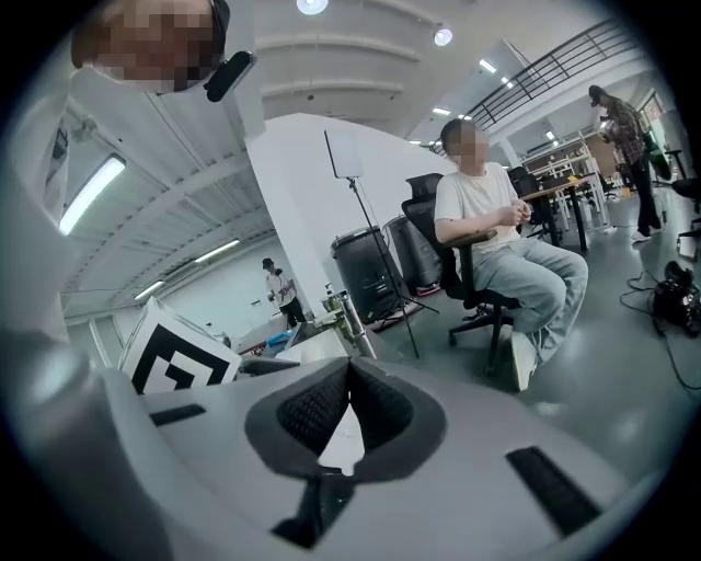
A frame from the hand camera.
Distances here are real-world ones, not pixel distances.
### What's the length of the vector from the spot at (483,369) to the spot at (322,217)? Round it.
218 centimetres

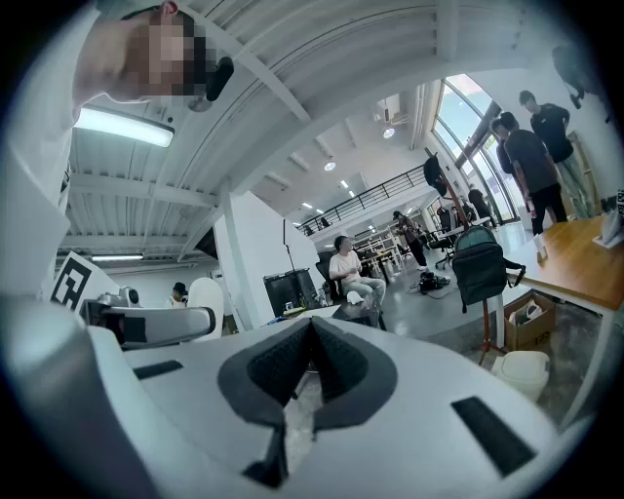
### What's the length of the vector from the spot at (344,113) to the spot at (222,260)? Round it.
283 centimetres

